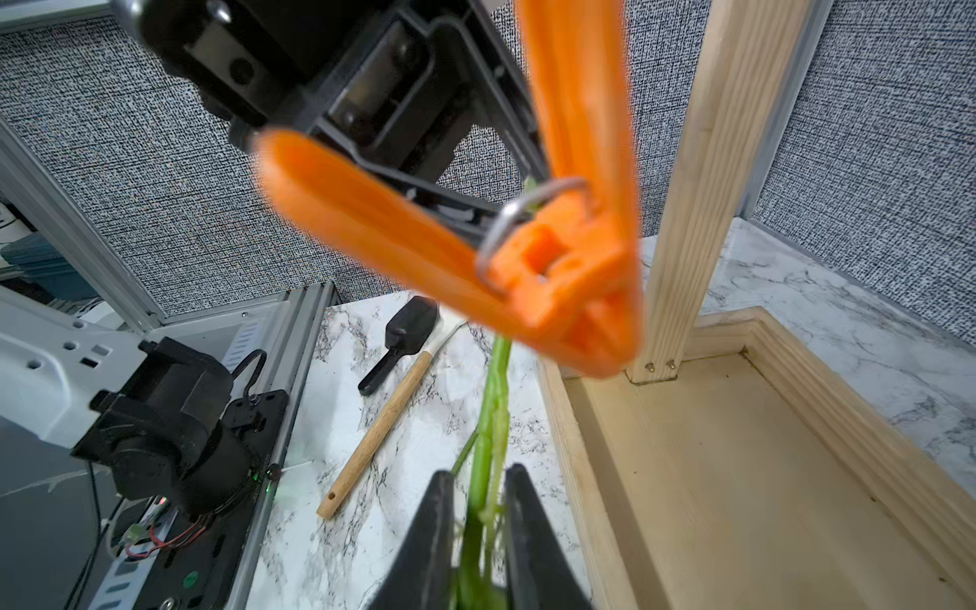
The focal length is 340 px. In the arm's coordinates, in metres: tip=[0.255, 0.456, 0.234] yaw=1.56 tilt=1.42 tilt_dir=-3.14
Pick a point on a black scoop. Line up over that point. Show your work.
Black scoop: pixel (407, 338)
Where the gripper would land: (478, 490)
Error right in the picture ≈ -0.112 m
Error up in the picture ≈ 0.281 m
Picture right, in the arm's axes = (cos(yaw), sin(yaw)) = (cos(1.56), sin(1.56)) = (0.011, 1.000)
Picture up, in the arm's axes = (-sin(yaw), cos(yaw)) = (-1.000, 0.011)
Move = error right * picture right + error up * picture up = -0.112 * (0.011, 1.000) + 0.281 * (-1.000, 0.011) = (-0.282, -0.109) m
Target = tip + move = (0.255, 0.456) + (-0.282, -0.109) = (-0.027, 0.347) m
Length of the move = sqrt((-0.282)^2 + (-0.109)^2) = 0.302 m
Lined up before moving (within 0.02 m)? 0.302 >= 0.02, so no
